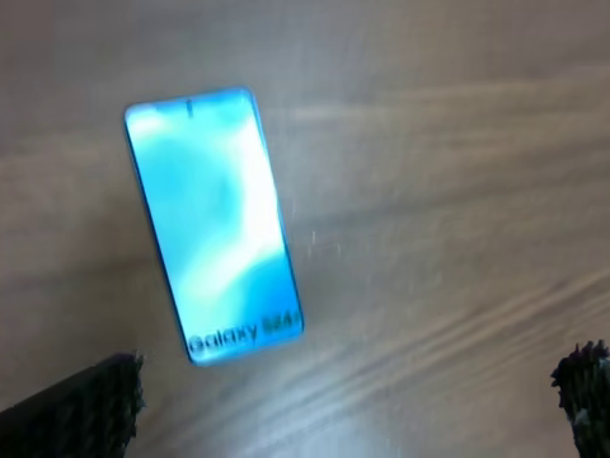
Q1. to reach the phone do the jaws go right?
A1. no

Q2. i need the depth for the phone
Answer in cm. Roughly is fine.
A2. 25 centimeters

